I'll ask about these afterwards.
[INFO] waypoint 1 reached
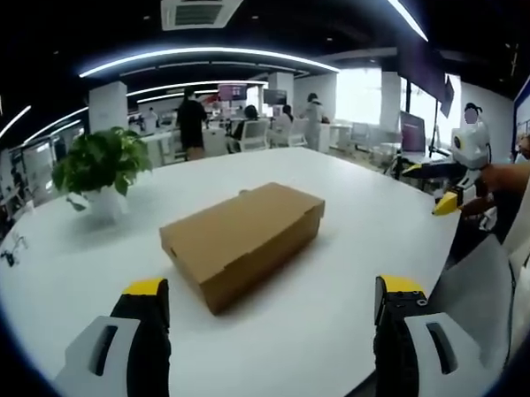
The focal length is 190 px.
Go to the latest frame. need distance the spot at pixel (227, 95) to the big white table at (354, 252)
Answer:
3.49 metres
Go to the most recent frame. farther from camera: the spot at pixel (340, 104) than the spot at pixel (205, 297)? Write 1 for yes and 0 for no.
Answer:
1
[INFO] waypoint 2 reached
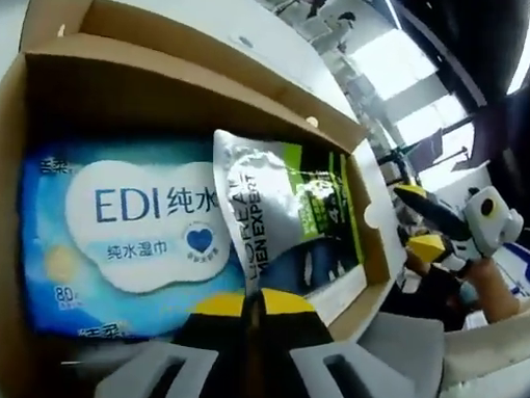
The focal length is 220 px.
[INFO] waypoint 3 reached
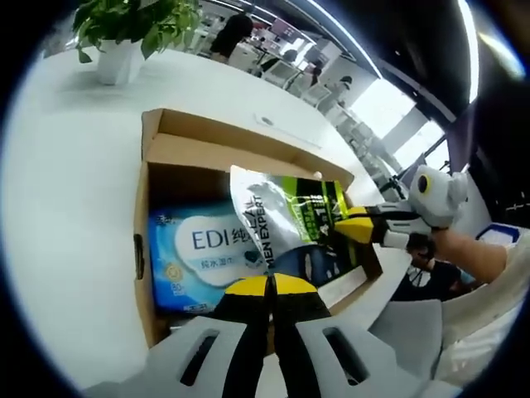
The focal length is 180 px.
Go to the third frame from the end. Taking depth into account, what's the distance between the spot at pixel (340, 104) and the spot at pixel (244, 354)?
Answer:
6.01 metres
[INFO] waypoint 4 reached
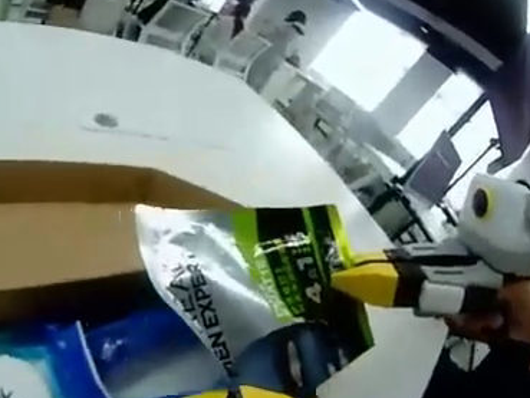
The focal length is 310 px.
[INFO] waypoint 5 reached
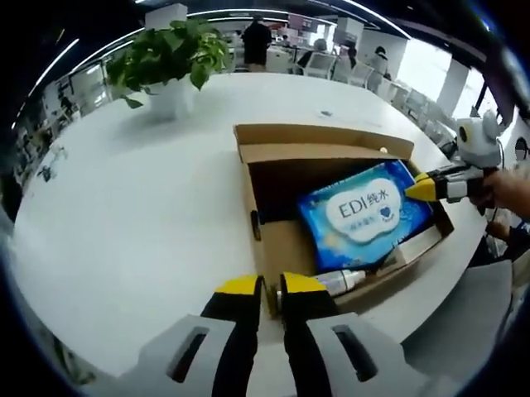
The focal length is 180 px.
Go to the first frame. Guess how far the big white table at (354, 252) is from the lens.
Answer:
0.36 metres
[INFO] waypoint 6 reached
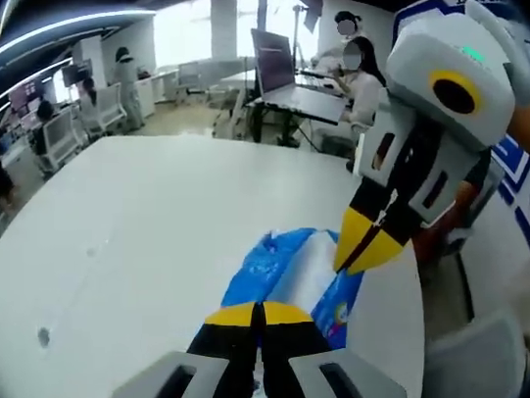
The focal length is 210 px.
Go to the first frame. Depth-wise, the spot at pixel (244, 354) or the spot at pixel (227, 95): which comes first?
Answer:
the spot at pixel (244, 354)
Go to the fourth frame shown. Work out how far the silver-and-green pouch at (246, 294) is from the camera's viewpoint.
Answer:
0.16 metres
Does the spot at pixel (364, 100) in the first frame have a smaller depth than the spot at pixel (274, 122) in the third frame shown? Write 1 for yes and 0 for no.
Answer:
0
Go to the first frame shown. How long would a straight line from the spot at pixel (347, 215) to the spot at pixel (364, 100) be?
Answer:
5.26 metres
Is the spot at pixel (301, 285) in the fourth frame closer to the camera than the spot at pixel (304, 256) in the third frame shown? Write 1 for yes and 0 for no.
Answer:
0
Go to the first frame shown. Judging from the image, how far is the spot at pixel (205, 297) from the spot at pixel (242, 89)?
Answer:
3.74 metres
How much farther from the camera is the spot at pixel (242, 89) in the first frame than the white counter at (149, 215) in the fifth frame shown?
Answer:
2.96 metres
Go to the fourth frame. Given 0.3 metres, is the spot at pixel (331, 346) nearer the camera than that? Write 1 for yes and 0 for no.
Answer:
1
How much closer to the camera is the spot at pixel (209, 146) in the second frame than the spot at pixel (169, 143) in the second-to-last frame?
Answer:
0.20 metres
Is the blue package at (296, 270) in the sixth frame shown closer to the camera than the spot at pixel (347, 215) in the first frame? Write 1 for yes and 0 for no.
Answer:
1
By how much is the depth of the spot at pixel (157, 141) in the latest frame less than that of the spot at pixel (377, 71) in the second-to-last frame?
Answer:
1.63 metres
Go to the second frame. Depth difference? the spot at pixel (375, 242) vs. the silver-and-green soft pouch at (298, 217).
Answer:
0.06 metres
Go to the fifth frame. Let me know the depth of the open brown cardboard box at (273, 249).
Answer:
0.22 metres
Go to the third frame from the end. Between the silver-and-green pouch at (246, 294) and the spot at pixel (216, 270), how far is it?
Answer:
0.02 metres
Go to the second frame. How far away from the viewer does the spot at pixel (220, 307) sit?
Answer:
0.09 metres
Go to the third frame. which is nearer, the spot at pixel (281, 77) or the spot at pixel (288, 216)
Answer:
the spot at pixel (288, 216)
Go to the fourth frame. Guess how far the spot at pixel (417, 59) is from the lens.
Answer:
4.31 metres
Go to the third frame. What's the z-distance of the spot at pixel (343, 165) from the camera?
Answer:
0.68 metres
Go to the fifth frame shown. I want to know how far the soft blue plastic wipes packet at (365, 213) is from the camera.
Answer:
0.20 metres
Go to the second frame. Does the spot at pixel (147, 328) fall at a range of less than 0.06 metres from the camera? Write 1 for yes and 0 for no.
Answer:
0
